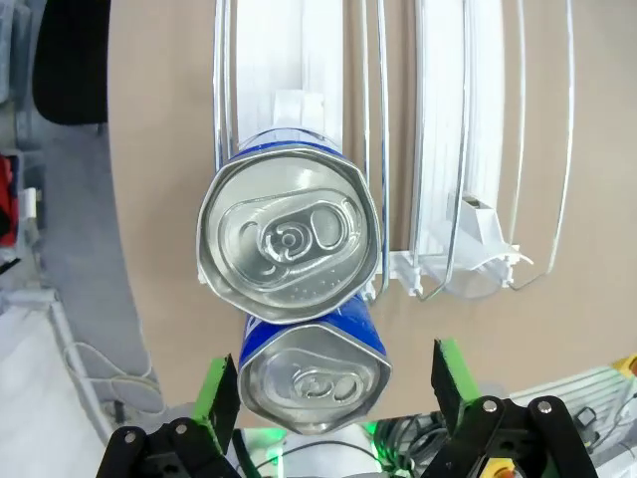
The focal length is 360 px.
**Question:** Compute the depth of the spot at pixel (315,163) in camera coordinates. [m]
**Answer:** 0.091 m, roughly.

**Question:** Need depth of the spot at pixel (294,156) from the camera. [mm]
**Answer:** 89 mm from the camera.

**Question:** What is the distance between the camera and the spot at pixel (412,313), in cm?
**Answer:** Close to 28.1 cm.

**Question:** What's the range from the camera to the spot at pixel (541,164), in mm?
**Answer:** The depth is 246 mm.

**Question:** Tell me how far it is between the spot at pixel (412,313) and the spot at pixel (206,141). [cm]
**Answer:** Estimated: 20.0 cm.

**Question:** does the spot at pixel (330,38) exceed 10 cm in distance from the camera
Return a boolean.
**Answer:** True

